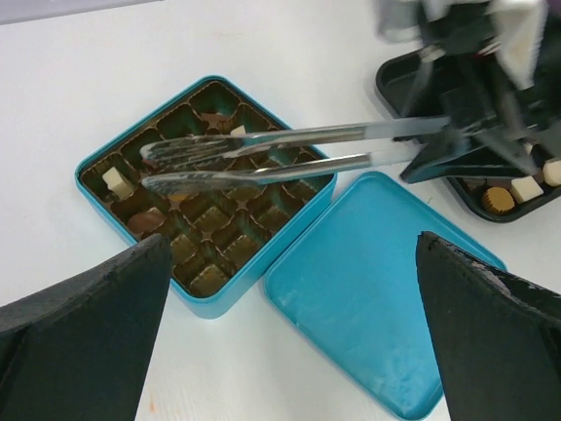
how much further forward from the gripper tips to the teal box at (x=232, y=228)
152 mm

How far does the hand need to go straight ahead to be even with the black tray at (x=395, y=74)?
370 mm

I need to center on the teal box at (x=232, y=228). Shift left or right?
left

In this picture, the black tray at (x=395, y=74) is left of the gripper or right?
right

